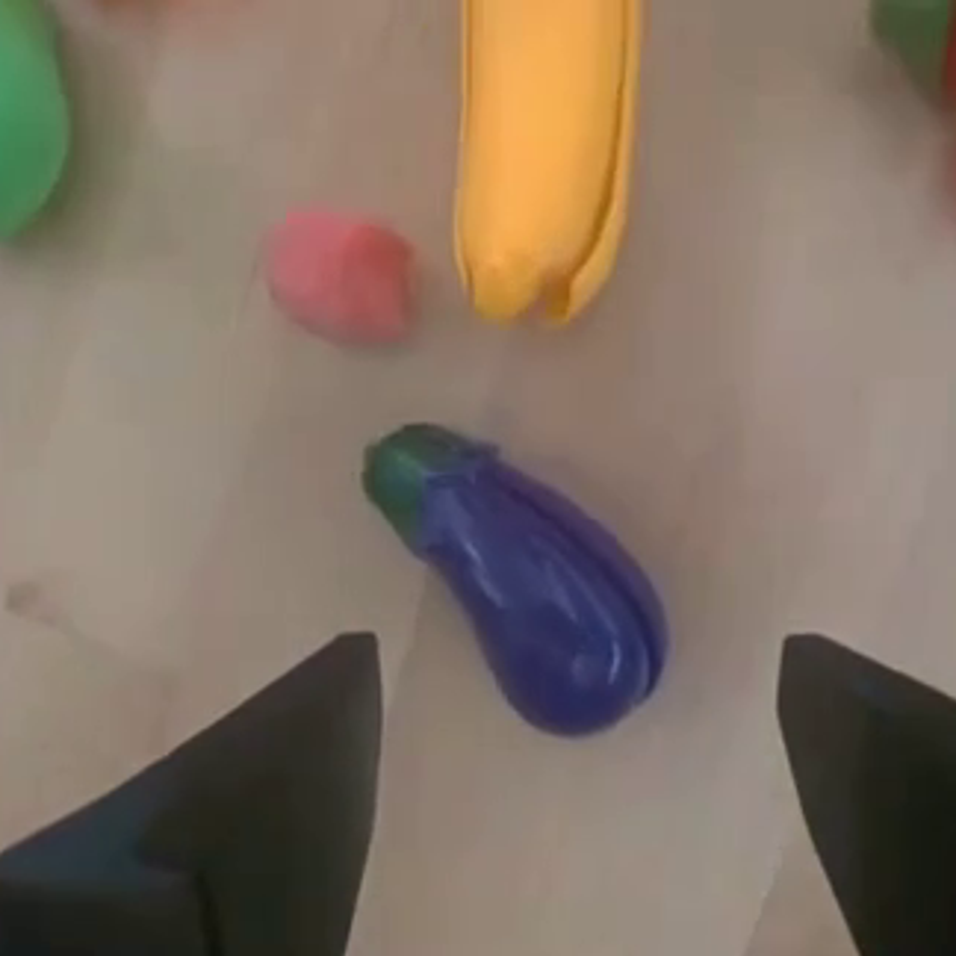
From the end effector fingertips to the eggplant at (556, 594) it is 0.074 m.
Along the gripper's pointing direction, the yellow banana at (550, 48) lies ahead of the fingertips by 0.094 m.
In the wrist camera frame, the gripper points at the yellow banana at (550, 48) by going up.
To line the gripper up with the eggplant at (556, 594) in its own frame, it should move 0.005 m right and 0.020 m down.
